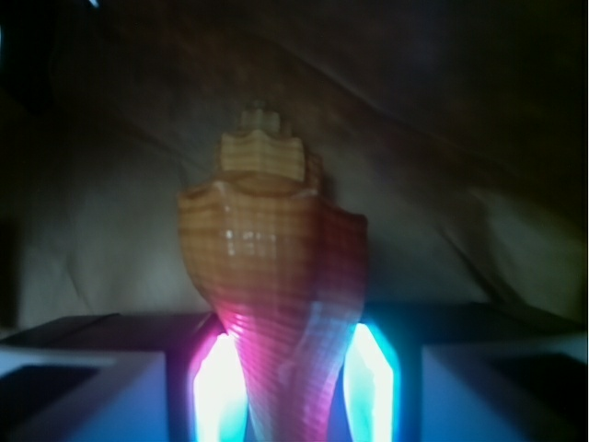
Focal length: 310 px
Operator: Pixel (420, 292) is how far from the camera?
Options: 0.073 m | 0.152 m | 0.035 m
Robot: 0.073 m
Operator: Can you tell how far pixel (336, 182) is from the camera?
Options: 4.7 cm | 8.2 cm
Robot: 8.2 cm
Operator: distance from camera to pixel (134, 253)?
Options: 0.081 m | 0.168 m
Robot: 0.081 m
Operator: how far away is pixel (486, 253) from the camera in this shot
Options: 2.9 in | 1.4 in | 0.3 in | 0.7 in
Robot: 2.9 in
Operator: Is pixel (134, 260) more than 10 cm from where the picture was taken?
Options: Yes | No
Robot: No
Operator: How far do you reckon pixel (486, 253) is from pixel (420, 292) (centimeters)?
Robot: 2.0 cm
